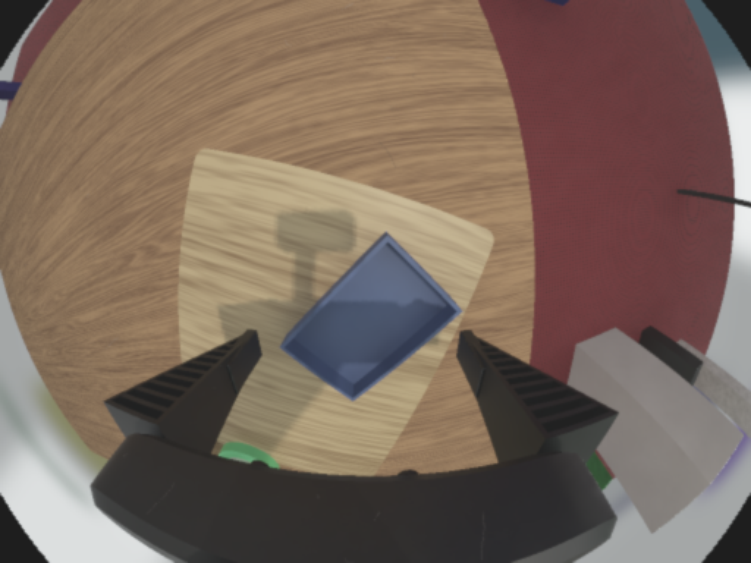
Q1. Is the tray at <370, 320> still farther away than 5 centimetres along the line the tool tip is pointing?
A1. Yes.

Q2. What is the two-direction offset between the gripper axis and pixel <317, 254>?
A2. 3.6 centimetres to the left, 3.1 centimetres up.

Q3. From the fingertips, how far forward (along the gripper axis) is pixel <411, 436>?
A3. 8.9 centimetres.

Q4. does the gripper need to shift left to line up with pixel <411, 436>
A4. No.

